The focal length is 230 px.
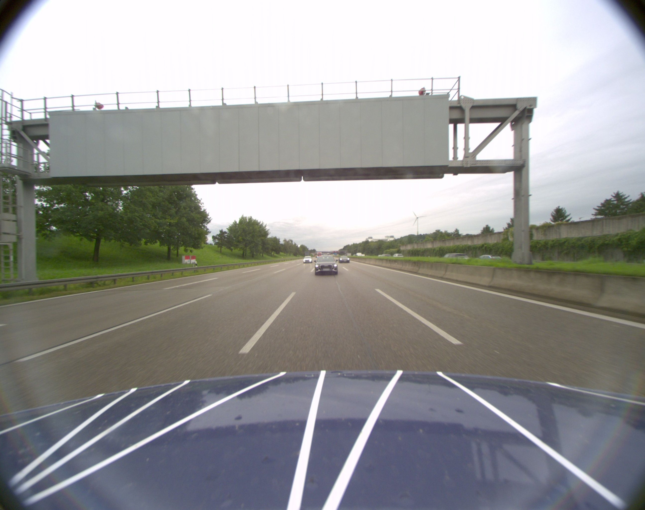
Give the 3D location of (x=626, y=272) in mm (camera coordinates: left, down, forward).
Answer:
(-8174, 412, 6106)

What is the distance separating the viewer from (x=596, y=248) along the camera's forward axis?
2950 centimetres

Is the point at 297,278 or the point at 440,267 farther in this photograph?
the point at 297,278

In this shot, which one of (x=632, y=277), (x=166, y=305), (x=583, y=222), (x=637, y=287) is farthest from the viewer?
(x=583, y=222)

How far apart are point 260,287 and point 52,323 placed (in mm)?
7137

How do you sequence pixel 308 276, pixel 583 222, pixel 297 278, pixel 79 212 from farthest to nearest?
pixel 583 222
pixel 79 212
pixel 308 276
pixel 297 278

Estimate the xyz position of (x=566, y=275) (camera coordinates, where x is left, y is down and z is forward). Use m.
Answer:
(-6.93, 0.51, 6.47)

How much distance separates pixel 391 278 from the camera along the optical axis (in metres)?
14.5

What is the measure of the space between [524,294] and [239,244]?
65.6 meters

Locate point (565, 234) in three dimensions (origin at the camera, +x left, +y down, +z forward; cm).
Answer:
(-3627, -340, 3392)

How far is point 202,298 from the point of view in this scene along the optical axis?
31.1 feet

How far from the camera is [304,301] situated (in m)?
8.20

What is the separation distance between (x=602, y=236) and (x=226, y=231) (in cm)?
7077

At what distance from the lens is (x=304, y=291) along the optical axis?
10.3m

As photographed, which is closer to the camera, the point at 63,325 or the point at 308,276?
the point at 63,325

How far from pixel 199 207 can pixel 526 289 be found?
39.2 m

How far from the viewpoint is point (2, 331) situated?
5837 millimetres

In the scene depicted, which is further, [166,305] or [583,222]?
[583,222]

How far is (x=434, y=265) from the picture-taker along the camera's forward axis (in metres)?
14.0

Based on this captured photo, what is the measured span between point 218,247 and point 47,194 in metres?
44.8

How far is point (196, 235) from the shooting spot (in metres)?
34.0

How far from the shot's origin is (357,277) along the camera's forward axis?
15906 mm

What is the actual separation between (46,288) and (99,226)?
1385 cm
